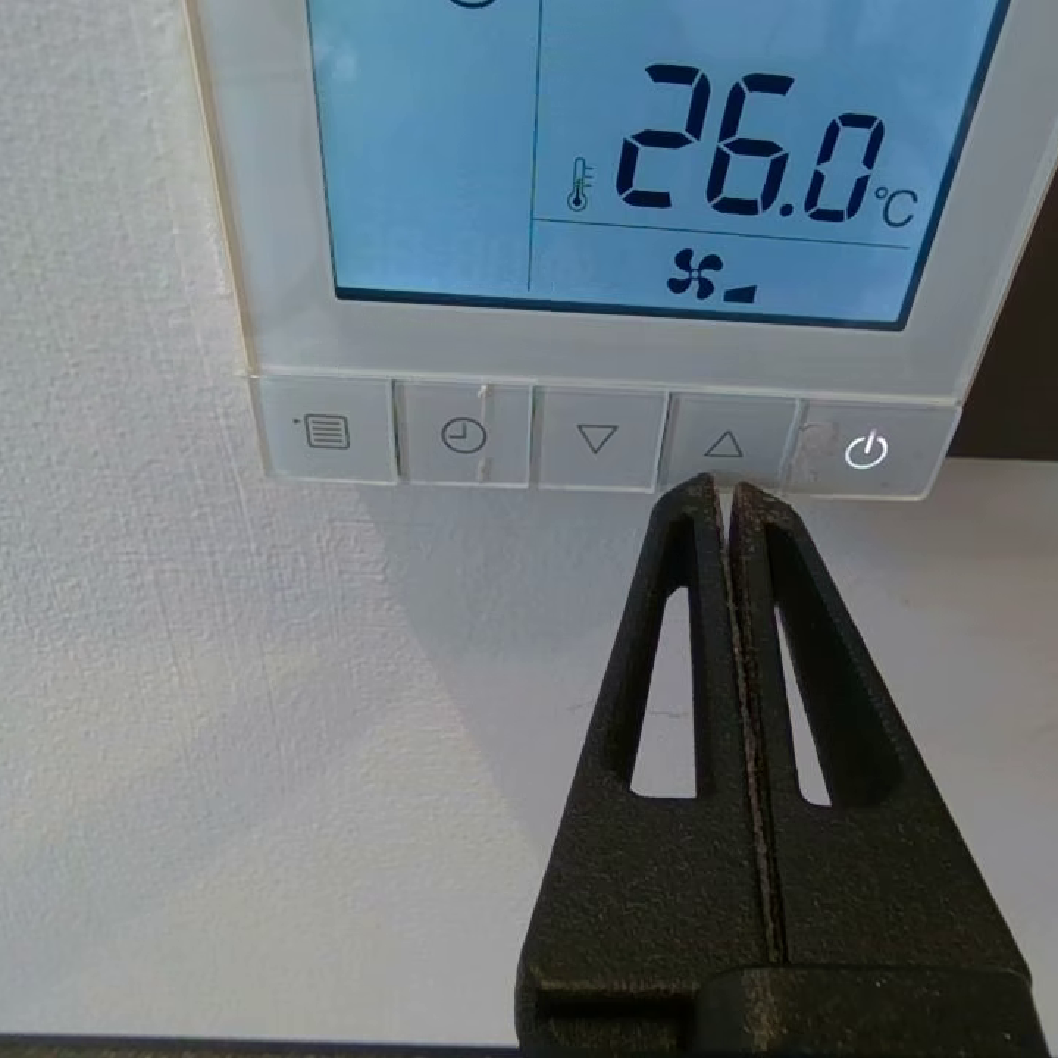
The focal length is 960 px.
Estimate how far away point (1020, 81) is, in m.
0.094
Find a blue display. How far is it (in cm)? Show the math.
Location: (609, 156)
Edge pixels: (324, 163), (955, 163)
Span in pixels = 955 - 324 = 631 px
Real span ≈ 6.3 cm
Distance from the camera = focal length * real span / span in pixels = 960 * 6.3 / 631 = 9.6 cm
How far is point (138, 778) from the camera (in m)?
0.169
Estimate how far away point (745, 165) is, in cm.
9.6
